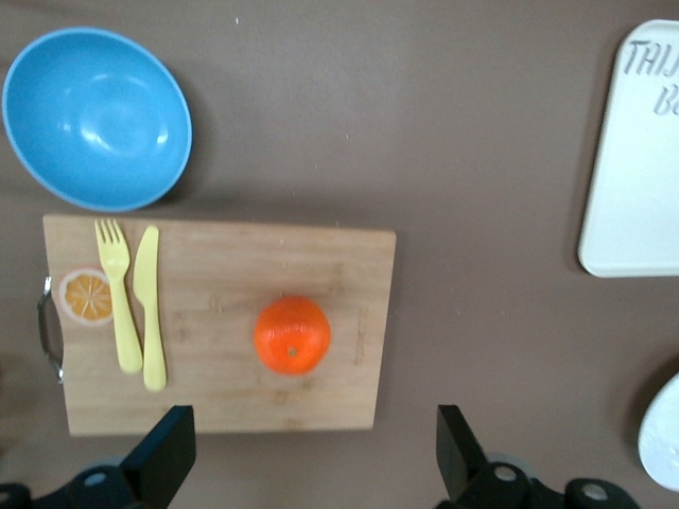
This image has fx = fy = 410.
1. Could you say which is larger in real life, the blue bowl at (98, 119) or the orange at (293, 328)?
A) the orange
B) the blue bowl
B
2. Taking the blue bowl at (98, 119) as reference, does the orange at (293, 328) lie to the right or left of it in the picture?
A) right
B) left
A
